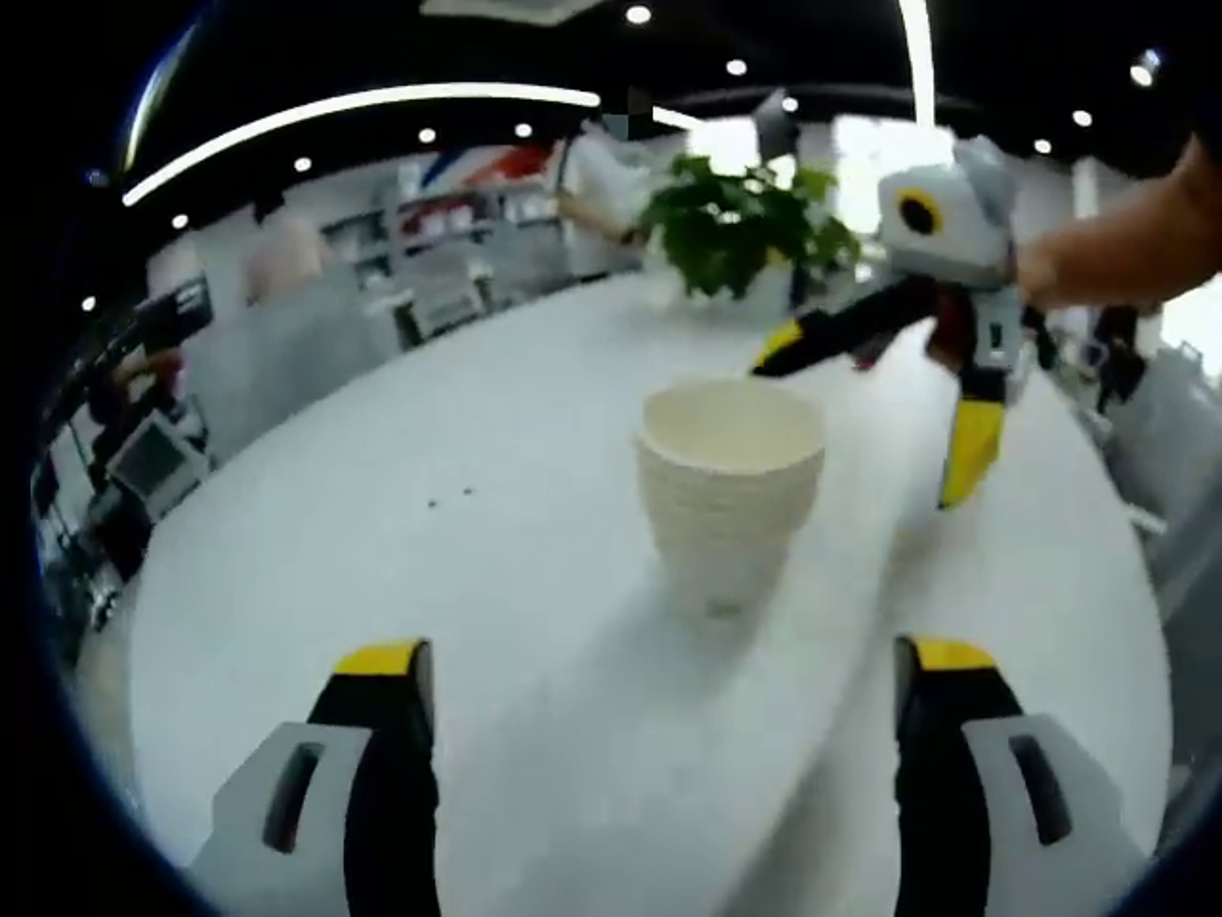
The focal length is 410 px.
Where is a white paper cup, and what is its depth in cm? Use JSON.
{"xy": [732, 539], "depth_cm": 14.0}
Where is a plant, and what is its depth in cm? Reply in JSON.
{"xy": [722, 224], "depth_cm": 51.0}
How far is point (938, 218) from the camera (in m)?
0.137
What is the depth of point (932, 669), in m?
0.073
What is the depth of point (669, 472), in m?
0.136
